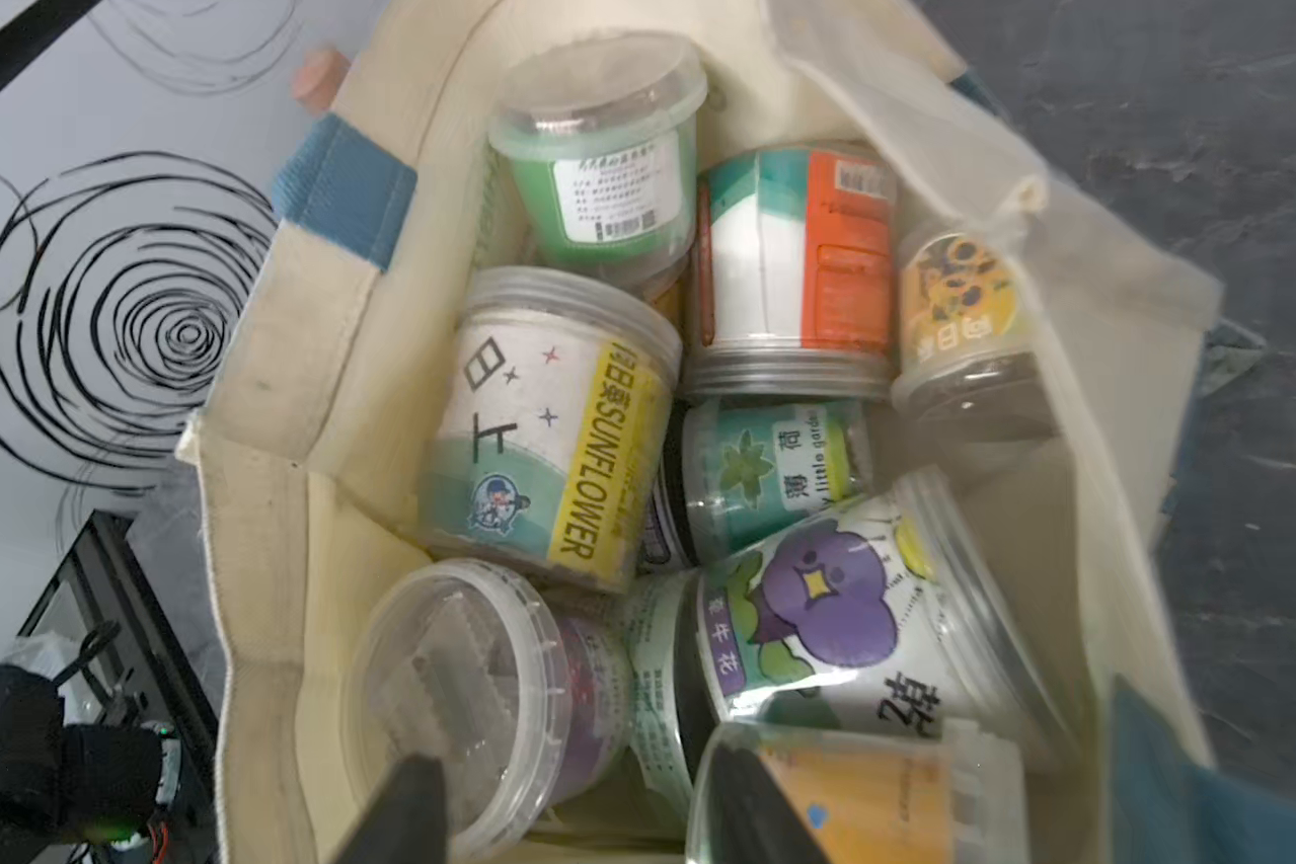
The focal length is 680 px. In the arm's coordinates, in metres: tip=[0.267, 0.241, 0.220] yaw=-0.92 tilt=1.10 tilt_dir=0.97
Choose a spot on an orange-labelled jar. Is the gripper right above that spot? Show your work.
Orange-labelled jar: pixel (878, 834)
Where the gripper would land: (875, 820)
Offset right in the picture ~ 0.024 m
Offset up in the picture ~ -0.005 m
Picture right, in the arm's axes = (cos(yaw), sin(yaw)) = (cos(-0.92), sin(-0.92)) = (0.606, -0.796)
Picture up, in the arm's axes = (-sin(yaw), cos(yaw)) = (0.796, 0.606)
Move = offset right * picture right + offset up * picture up = 0.024 * (0.606, -0.796) + (-0.005) * (0.796, 0.606) = (0.011, -0.022) m
Goal = tip + move = (0.267, 0.241) + (0.011, -0.022) = (0.278, 0.219) m
Length of the move = sqrt(0.011**2 + (-0.022)**2) = 0.025 m
Lined up (within 0.02 m)? 0.025 >= 0.02, so no
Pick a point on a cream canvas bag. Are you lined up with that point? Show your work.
Cream canvas bag: pixel (297, 527)
Where the gripper would land: (875, 820)
Offset right in the picture ~ -0.100 m
Offset up in the picture ~ 0.060 m
Picture right, in the arm's axes = (cos(yaw), sin(yaw)) = (cos(-0.92), sin(-0.92)) = (0.606, -0.796)
Picture up, in the arm's axes = (-sin(yaw), cos(yaw)) = (0.796, 0.606)
Move = offset right * picture right + offset up * picture up = -0.100 * (0.606, -0.796) + 0.060 * (0.796, 0.606) = (-0.013, 0.116) m
Goal = tip + move = (0.267, 0.241) + (-0.013, 0.116) = (0.254, 0.357) m
Length of the move = sqrt((-0.013)**2 + 0.116**2) = 0.117 m
Lined up (within 0.02 m)? 0.117 >= 0.02, so no
